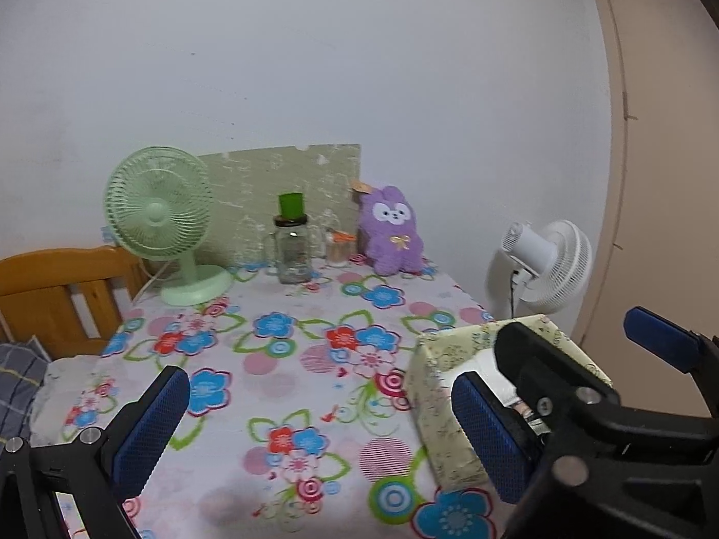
[request] Sorting the green desk fan and the purple plush by pixel x in ascending order, which comes first, the green desk fan or the purple plush?
(A) the green desk fan
(B) the purple plush
[reply] A
[request] In a horizontally flipped, selfie-style version of this photo, is the green desk fan on the right or left?
(A) left
(B) right
[reply] B
[request] If a sensor reports each object's distance from the lens in meters, which reading would be higher, the purple plush or the green desk fan?
(A) the purple plush
(B) the green desk fan
[reply] A
